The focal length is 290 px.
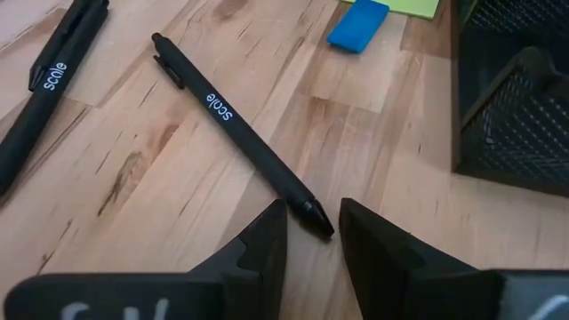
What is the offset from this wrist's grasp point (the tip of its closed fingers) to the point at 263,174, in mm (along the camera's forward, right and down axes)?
(9, -21, -13)

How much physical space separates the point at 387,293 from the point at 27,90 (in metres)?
0.196

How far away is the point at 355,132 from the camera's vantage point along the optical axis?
0.133 meters

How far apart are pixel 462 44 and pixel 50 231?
210 mm

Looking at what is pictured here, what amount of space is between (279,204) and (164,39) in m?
0.120

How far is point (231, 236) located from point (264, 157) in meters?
0.033

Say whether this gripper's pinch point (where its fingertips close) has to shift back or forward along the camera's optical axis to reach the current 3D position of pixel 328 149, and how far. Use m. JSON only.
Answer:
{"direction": "forward", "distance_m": 0.019}

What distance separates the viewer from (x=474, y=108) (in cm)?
11.2

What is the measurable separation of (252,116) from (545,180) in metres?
0.122

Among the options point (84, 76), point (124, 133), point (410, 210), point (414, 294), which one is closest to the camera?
point (414, 294)

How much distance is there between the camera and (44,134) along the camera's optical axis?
0.449 feet

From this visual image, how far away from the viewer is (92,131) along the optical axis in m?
0.137

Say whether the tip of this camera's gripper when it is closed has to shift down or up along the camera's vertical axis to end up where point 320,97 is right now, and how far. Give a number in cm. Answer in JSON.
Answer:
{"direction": "up", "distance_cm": 5.0}

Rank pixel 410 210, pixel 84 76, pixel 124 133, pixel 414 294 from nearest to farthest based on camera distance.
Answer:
pixel 414 294 → pixel 410 210 → pixel 124 133 → pixel 84 76

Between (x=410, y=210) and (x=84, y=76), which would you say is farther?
(x=84, y=76)

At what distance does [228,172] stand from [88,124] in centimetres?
7.7

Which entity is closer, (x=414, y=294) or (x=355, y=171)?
(x=414, y=294)

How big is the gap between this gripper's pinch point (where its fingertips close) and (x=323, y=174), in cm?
1.9

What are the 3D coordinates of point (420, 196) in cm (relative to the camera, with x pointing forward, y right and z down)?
(11.6, 5.3, 1.4)

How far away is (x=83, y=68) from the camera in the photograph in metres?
0.160

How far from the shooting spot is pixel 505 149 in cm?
10.1

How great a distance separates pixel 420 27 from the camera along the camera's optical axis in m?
0.170

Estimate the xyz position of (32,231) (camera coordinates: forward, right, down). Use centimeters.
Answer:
(11.3, -10.1, 2.8)

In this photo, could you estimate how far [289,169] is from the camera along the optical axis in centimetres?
11.7

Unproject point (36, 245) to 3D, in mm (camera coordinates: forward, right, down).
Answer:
(110, -97, 32)

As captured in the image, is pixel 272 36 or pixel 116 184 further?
pixel 272 36

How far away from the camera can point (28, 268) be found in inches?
4.17
